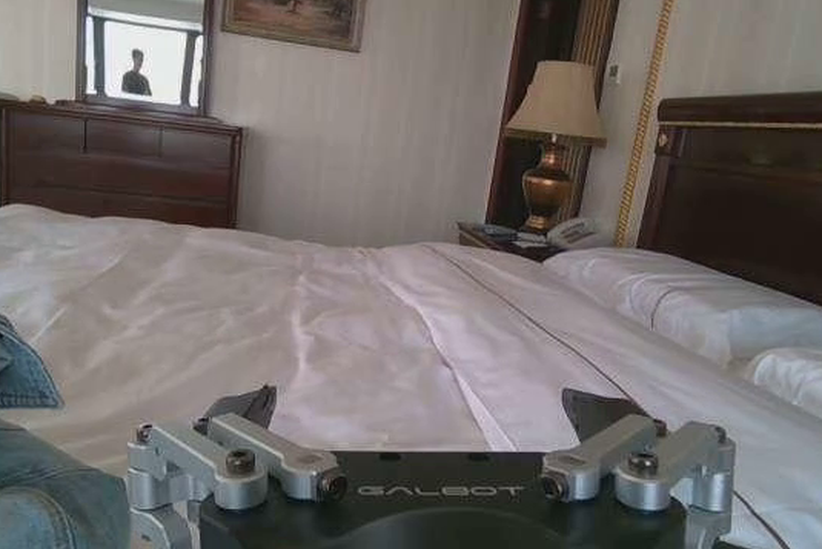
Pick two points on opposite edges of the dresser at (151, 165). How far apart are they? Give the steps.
Actual size ≈ 115.8 cm
Opposite edges: (2, 152), (239, 173)
Apparent size = √((239 - 2)² + (173 - 152)²) = 238 px
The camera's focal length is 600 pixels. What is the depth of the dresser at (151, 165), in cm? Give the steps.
Depth = focal length × actual size / apparent size = 600 × 115.8 / 238 = 291.9 cm
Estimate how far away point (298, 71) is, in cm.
365.5
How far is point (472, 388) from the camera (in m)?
0.814
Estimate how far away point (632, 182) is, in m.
2.432
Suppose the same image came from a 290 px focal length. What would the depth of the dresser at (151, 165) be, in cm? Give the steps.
Depth = focal length × actual size / apparent size = 290 × 115.8 / 238 = 141.1 cm
